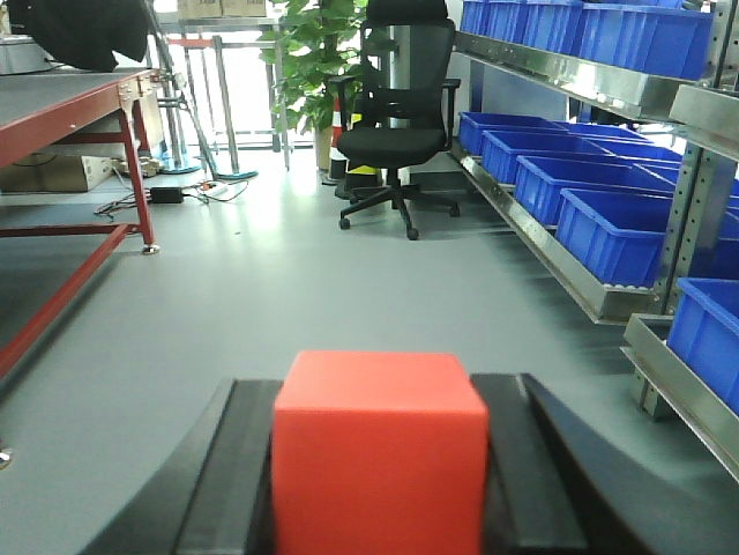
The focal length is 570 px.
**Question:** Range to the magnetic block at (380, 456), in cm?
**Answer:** 8.5 centimeters

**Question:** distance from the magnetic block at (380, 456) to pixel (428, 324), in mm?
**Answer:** 1947 millimeters

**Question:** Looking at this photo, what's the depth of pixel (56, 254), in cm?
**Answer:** 262.4 centimeters

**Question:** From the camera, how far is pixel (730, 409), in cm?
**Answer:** 106.7 centimeters

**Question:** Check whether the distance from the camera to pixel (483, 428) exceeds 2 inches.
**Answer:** yes

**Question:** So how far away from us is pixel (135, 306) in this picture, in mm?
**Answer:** 2177 millimeters

